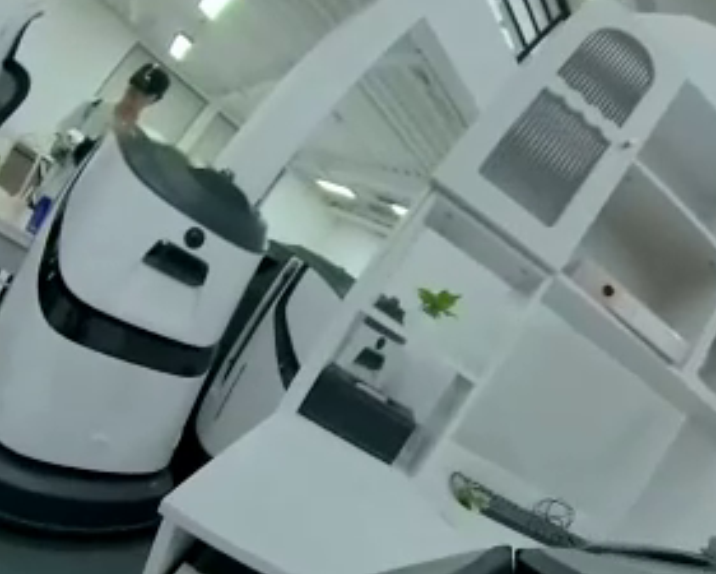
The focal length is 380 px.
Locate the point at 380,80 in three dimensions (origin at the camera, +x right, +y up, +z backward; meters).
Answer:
(0.104, 1.664, -3.095)

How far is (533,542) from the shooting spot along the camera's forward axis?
0.67 metres

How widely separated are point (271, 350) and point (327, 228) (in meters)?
4.57

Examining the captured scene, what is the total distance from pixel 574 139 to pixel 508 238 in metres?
0.26

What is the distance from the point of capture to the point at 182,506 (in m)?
0.35

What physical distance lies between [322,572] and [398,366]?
50.88 inches

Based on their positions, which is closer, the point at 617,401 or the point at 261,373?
the point at 617,401

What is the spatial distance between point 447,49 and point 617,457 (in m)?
2.20

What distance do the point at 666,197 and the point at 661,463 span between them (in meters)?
0.78

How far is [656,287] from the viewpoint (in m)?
0.83

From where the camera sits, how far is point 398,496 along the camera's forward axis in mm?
599

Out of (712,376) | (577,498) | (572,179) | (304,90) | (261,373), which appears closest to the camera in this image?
(572,179)

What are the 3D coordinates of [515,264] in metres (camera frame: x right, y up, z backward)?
(0.302, 0.053, -0.716)

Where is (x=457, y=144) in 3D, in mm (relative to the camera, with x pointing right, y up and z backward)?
(169, 268, -696)

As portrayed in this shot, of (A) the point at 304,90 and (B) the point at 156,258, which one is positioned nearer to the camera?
(B) the point at 156,258

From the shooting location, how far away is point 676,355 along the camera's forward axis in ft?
2.01

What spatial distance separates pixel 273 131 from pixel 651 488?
6.720 feet

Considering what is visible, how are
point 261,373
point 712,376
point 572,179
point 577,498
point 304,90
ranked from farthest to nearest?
point 304,90 → point 261,373 → point 577,498 → point 712,376 → point 572,179

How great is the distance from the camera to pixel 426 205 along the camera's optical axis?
71.0cm

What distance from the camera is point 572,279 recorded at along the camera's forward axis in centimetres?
66.5

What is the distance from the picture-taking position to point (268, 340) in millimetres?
1428

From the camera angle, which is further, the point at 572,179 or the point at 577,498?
the point at 577,498

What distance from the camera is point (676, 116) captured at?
2.526ft
